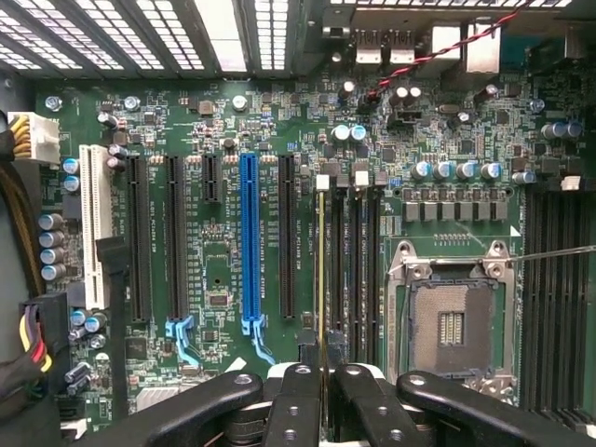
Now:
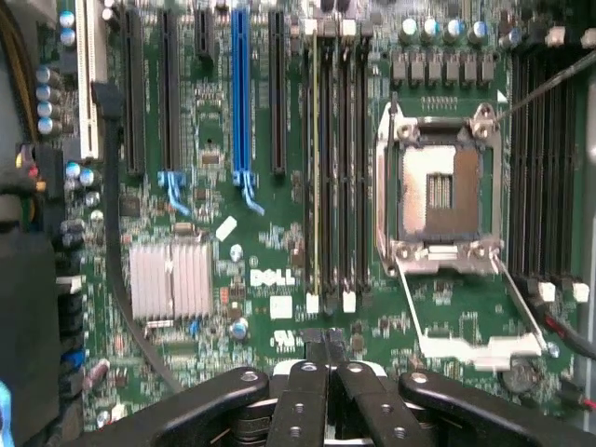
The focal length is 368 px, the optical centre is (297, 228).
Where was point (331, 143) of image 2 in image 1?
[341, 283]
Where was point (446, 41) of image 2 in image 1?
[459, 177]
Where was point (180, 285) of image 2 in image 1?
hidden
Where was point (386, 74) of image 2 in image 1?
[398, 212]
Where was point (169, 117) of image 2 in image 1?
[176, 262]
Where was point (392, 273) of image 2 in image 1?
hidden
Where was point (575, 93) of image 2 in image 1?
[589, 229]
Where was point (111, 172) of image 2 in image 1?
[117, 319]
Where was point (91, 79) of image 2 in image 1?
[96, 231]
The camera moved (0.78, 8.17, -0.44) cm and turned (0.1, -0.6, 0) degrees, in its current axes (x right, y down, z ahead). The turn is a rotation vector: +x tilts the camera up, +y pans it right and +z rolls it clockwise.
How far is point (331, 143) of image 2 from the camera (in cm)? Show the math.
Match in image 1: (341, 283)
Lens distortion: small
With the camera's turn undone = (341, 283) rotated by (-0.1, 0.6, 0) degrees = (345, 284)
Shift in y = 284 - 143 = 141 px
Pixels from centre = 284 - 228 = 56 px
Depth = (focal length * move down - pixels from centre * move ahead) / shift = (368 * 8.17 - 56 * (-0.44)) / 141 = (3006.56 - (-24.64)) / 141 = 3031.2 / 141 = 21.5 cm
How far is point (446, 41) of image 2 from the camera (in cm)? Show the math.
Match in image 1: (459, 177)
Lens distortion: small
With the camera's turn undone = (459, 177) rotated by (-0.1, 0.6, 0) degrees = (464, 177)
Shift in y = 177 - 41 = 136 px
Pixels from centre = 177 - 228 = -51 px
Depth = (focal length * move down - pixels from centre * move ahead) / shift = (368 * 8.17 - (-51) * (-0.44)) / 136 = (3006.56 - 22.44) / 136 = 2984.12 / 136 = 21.9 cm
